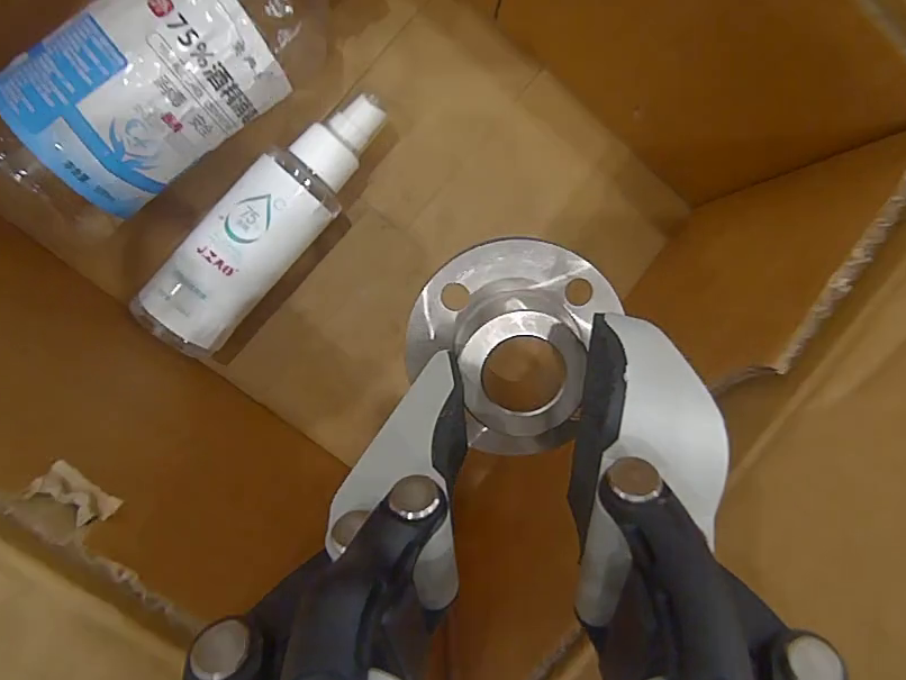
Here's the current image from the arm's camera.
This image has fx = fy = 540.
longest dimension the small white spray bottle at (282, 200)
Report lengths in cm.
14.1 centimeters
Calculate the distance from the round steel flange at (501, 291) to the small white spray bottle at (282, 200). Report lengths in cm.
15.6 centimeters
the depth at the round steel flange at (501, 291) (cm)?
12.2 centimeters
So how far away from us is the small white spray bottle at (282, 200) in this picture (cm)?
22.9 centimeters
